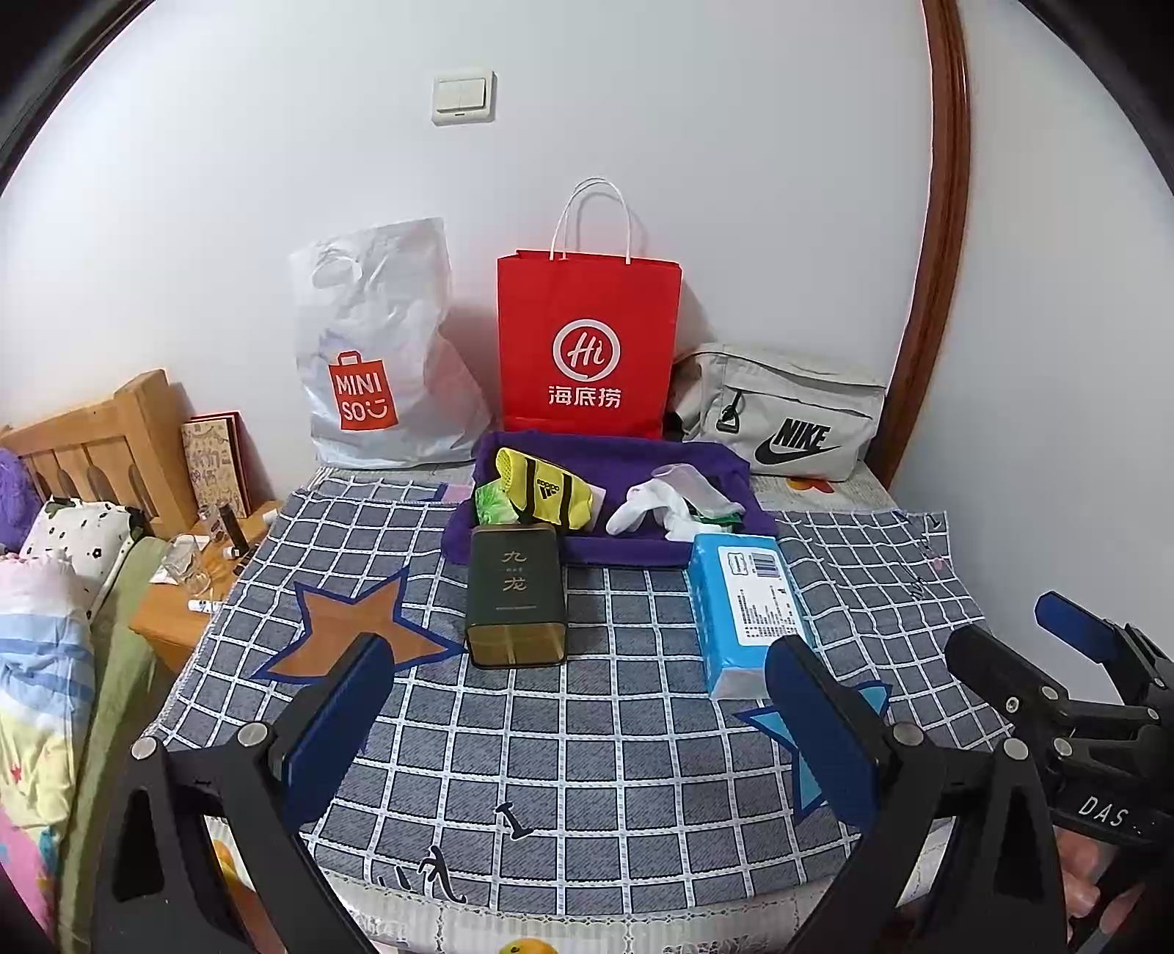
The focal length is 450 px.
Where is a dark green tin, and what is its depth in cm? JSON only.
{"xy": [516, 595], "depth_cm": 35.0}
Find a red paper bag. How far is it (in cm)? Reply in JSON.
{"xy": [588, 346], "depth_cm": 54.9}
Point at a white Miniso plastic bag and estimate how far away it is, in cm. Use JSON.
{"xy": [375, 353], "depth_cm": 45.4}
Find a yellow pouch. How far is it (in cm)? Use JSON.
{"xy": [544, 496], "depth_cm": 44.4}
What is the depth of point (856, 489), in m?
0.64
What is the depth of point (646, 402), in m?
0.60
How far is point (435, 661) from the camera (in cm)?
36.0
